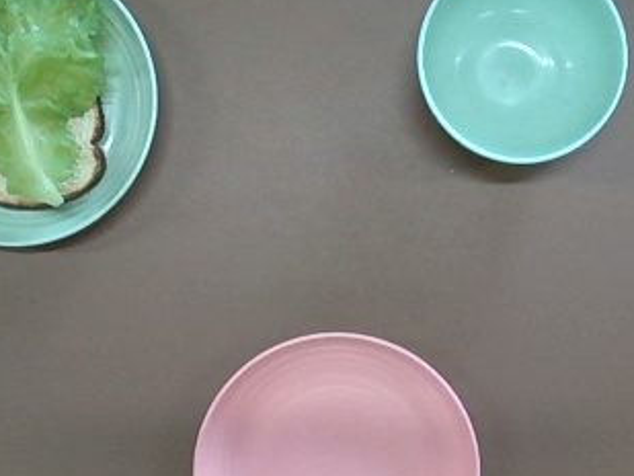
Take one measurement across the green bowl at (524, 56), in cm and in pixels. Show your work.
Real span ~ 13.6 cm
Edge pixels: (417, 57), (626, 57)
Apparent span = 626 - 417 = 209 px
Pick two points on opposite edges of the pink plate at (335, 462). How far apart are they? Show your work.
Real span ~ 19.7 cm
Edge pixels: (195, 472), (479, 472)
Apparent span = 479 - 195 = 284 px
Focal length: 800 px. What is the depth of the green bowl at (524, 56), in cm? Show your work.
Distance from the camera = focal length * real span / apparent span = 800 * 13.6 / 209 = 52.1 cm
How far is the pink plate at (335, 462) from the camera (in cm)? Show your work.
Distance from the camera = focal length * real span / apparent span = 800 * 19.7 / 284 = 55.5 cm
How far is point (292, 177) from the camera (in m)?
0.56
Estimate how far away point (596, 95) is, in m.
0.53
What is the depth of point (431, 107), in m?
0.52
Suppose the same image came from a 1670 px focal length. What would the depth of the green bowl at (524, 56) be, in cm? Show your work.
Distance from the camera = focal length * real span / apparent span = 1670 * 13.6 / 209 = 108.7 cm
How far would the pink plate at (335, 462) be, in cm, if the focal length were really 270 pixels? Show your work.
Distance from the camera = focal length * real span / apparent span = 270 * 19.7 / 284 = 18.7 cm
